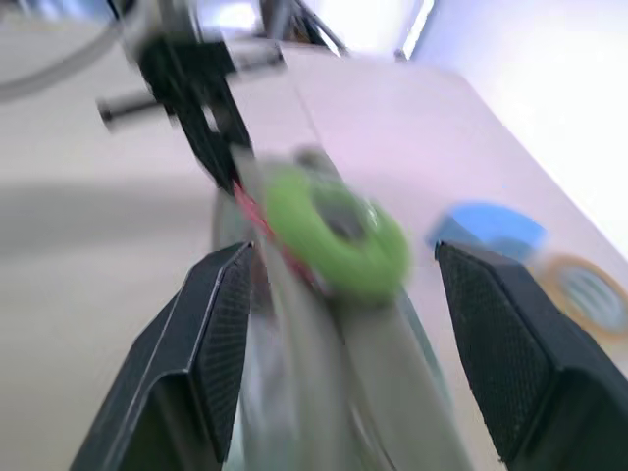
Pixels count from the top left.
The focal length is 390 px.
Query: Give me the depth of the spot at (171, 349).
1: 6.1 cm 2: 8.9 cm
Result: 1
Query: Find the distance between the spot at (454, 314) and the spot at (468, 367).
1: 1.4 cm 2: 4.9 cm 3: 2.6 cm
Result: 1
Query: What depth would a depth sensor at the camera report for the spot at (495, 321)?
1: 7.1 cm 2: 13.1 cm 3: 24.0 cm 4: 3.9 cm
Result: 1
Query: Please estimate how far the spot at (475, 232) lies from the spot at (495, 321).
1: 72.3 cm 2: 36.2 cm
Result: 2
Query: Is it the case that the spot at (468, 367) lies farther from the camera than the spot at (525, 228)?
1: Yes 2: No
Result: 2
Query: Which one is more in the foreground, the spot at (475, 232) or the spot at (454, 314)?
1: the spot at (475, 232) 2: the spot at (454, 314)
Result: 2
